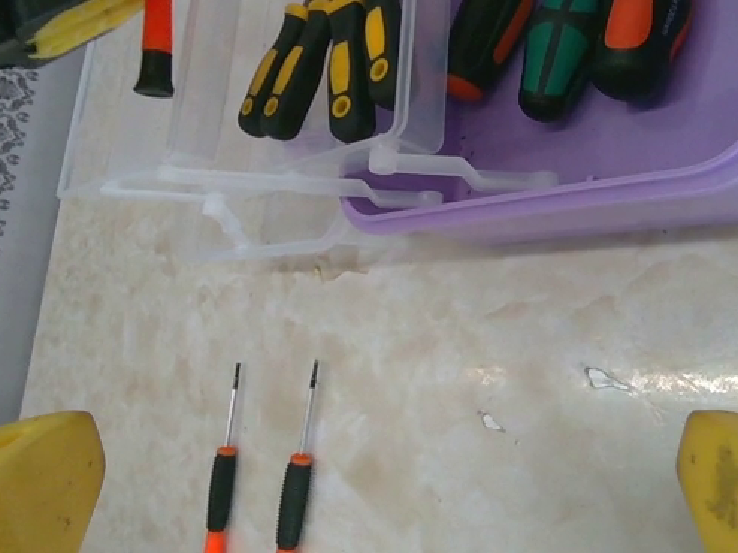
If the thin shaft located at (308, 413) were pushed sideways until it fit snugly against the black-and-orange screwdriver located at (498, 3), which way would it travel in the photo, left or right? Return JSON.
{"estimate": "right"}
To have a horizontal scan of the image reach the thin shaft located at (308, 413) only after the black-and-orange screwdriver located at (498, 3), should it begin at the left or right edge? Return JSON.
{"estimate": "right"}
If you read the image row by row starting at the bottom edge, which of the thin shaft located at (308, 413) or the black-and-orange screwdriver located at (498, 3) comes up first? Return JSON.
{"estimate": "the thin shaft"}
